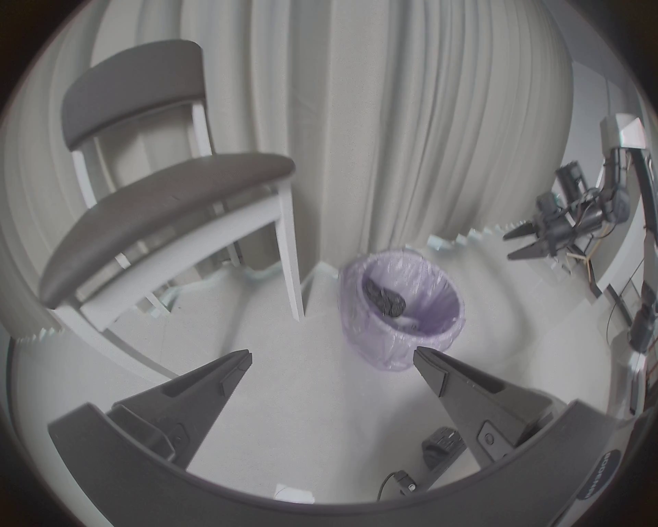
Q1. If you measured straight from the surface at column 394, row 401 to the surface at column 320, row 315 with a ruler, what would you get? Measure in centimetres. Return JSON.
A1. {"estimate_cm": 32.6}

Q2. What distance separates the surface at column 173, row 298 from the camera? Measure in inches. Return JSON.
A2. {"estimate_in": 21.8}

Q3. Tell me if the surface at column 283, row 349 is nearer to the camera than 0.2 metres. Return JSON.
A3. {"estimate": false}

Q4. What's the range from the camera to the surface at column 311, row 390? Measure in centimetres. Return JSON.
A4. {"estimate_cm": 38.9}

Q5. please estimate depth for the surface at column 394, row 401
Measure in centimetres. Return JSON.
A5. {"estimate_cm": 36.6}

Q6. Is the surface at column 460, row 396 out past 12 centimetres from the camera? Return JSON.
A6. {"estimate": false}

